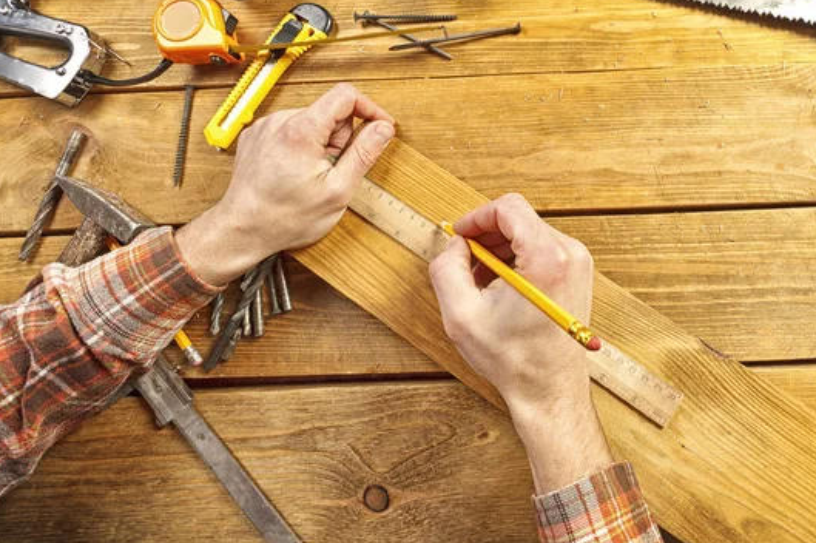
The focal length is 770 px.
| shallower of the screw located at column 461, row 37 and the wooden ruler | wooden ruler |
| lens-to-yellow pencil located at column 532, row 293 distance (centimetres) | 52 |
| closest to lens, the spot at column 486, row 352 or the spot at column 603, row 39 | spot at column 486, row 352 |
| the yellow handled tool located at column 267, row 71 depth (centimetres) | 69 |
